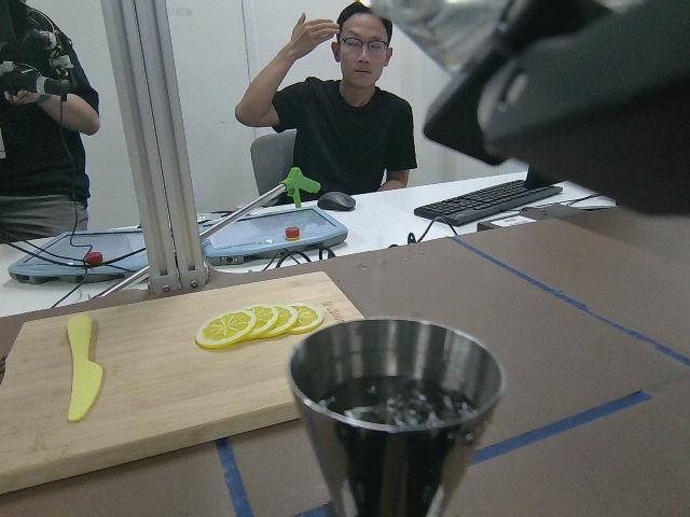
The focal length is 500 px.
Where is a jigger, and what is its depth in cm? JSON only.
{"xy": [394, 444], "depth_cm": 9.8}
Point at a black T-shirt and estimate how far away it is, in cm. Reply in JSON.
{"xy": [348, 144], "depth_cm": 173.4}
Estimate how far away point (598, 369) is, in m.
0.437
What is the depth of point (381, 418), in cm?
13.5
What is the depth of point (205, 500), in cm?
32.0
